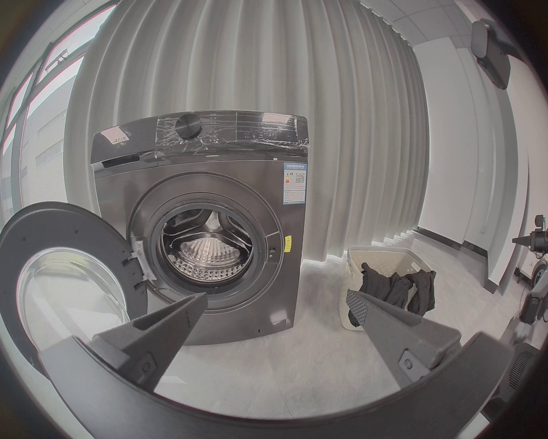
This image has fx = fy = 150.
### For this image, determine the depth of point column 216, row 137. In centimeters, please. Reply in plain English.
Point column 216, row 137 is at a depth of 29.0 cm.

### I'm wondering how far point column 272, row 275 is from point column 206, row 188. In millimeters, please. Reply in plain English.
In the real scene, point column 206, row 188 and point column 272, row 275 are separated by 321 mm, point to point.

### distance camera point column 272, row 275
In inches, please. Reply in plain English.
The camera is separated from point column 272, row 275 by 18.0 in.

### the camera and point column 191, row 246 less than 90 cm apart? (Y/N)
Y

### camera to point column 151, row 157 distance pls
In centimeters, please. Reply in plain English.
The distance between the lens and point column 151, row 157 is 26.1 cm.

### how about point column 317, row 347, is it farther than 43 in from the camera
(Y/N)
N

